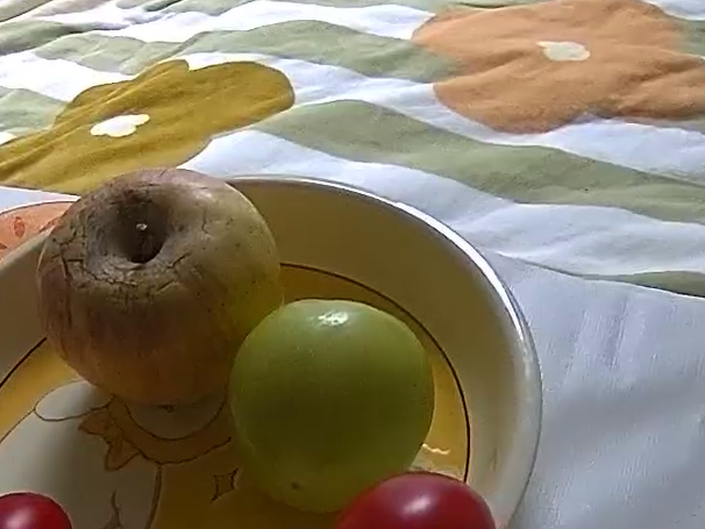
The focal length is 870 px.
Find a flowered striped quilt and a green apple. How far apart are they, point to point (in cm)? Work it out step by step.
Flowered striped quilt: at (613, 81), depth ≈ 72.8 cm
Green apple: at (329, 386), depth ≈ 21.1 cm
Difference across the image ≈ 32.2 cm
Depth difference = 72.8 − 21.1 = 51.7 cm
Total distance = √(difference across the image² + depth difference²) = √(32.2² + 51.7²) = 60.9 cm
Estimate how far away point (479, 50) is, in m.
0.77
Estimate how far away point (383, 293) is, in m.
0.29
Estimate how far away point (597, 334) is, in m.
0.28
